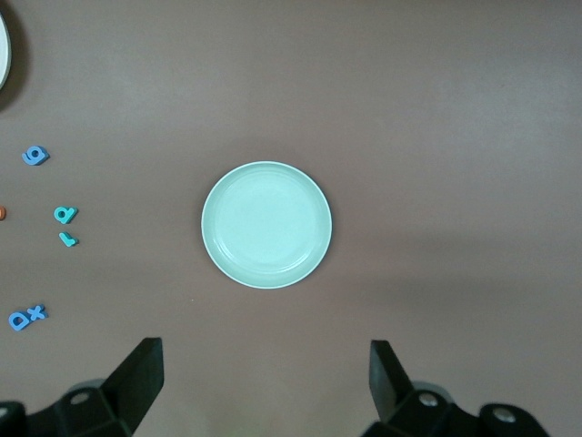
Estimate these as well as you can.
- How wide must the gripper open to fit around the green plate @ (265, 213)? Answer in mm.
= 198
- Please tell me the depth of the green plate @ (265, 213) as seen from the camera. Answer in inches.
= 21.8
